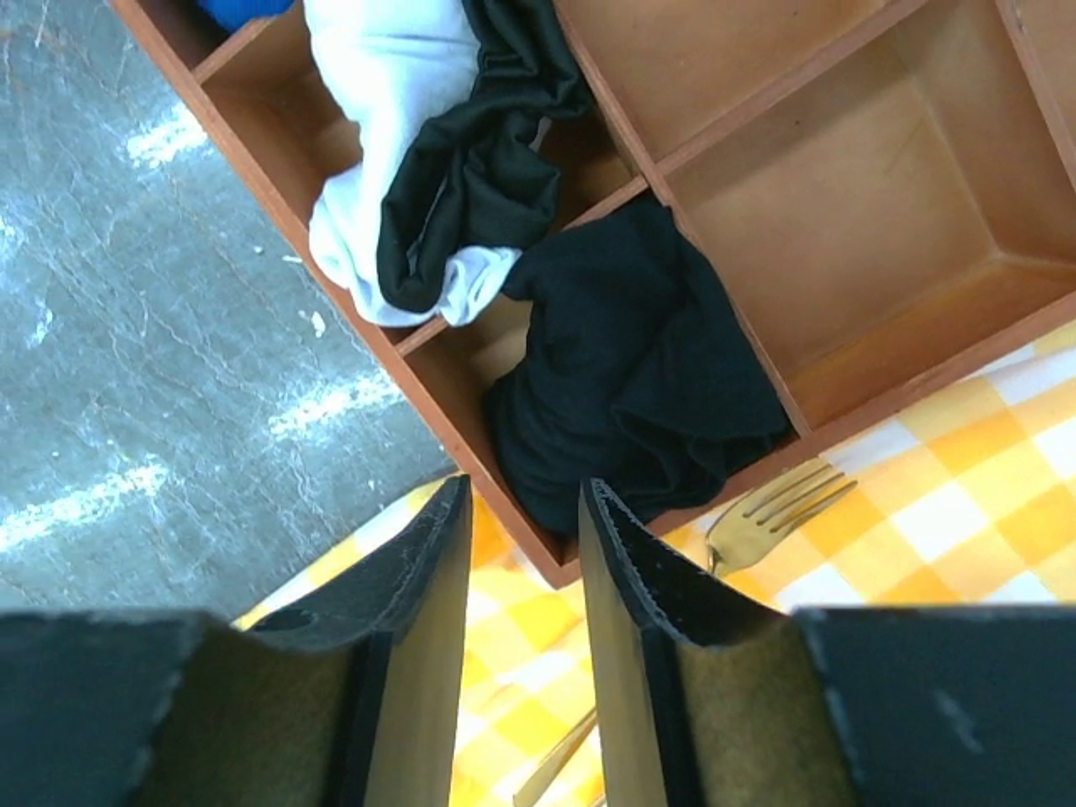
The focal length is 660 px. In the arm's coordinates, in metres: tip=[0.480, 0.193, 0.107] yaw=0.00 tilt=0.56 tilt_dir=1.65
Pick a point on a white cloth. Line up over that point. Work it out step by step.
White cloth: at (397, 63)
Spot straight below the gripper: (534, 435)
Offset right in the picture ≈ -0.032 m
Offset up in the picture ≈ 0.096 m
Picture right, in the arm's axes = (cos(yaw), sin(yaw)) = (cos(0.00), sin(0.00)) = (1.000, 0.000)
Picture up, in the arm's axes = (-sin(yaw), cos(yaw)) = (0.000, 1.000)
Move = offset right · picture right + offset up · picture up = -0.032 · (1.000, 0.000) + 0.096 · (0.000, 1.000) = (-0.032, 0.096) m
Target = tip + move = (0.480, 0.193) + (-0.032, 0.096) = (0.448, 0.289) m
Length of the move = √((-0.032)² + 0.096²) = 0.101 m
Already lined up (within 0.02 m)? 0.101 ≥ 0.02, so no
